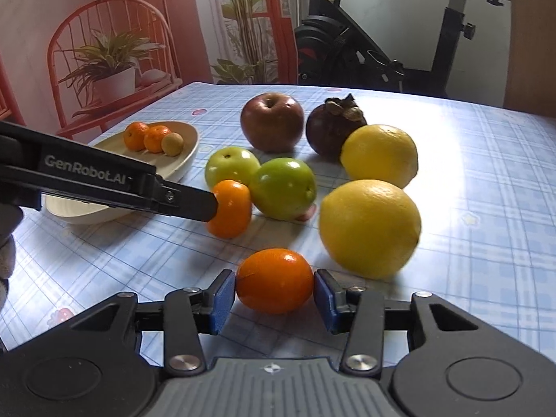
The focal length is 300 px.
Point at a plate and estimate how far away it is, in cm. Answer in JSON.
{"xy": [63, 207], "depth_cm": 27.5}
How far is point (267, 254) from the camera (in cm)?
13.4
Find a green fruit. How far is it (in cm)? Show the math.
Location: (282, 188)
Endpoints: (262, 213), (305, 163)
Apparent span = sqrt((305 - 262)**2 + (213 - 163)**2) = 66 px
True span ~ 4.7 cm
Distance from the camera = focal length * true span / apparent span = 300 * 4.7 / 66 = 21.4 cm
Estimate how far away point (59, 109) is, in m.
0.719
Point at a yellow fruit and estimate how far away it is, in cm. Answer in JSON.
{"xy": [369, 222], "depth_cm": 14.6}
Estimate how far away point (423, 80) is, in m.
0.861
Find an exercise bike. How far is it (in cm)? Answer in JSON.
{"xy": [336, 53], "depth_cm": 108.3}
